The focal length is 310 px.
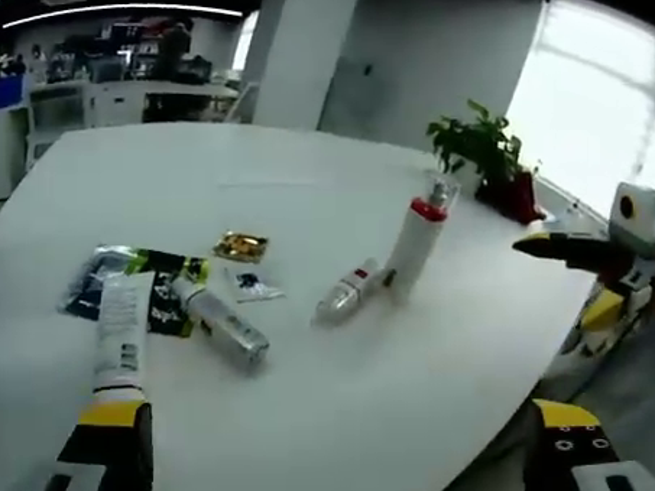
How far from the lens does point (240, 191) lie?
548 mm

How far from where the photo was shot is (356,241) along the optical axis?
49.0 cm

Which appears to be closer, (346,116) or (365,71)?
(365,71)

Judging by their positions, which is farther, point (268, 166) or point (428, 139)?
point (428, 139)

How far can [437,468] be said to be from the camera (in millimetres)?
190

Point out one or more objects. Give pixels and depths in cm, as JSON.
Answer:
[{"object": "white tube", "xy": [122, 335], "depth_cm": 19.8}, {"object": "potted plant", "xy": [485, 153], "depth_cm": 92.2}, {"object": "small white bottle", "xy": [347, 295], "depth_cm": 32.3}, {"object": "small sachet", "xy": [253, 283], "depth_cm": 33.8}, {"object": "silver bottle", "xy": [224, 325], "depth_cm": 24.0}, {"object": "gold packet", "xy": [243, 247], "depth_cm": 39.2}]

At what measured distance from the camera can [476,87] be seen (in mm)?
2262

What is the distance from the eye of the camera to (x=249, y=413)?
205 mm

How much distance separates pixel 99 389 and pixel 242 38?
594.1 centimetres

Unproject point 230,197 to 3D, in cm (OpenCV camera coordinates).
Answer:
(-17.1, -8.7, 51.8)

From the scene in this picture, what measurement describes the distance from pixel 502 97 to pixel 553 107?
46.6 centimetres

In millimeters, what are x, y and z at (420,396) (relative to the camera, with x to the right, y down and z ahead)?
(88, 143, 257)

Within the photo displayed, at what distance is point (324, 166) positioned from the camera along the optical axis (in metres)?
0.824

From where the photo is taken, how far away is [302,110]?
2.949 metres

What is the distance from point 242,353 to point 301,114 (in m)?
3.110

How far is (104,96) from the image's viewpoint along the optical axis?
1545 millimetres

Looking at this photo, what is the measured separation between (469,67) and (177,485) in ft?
10.265

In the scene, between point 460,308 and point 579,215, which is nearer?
point 460,308
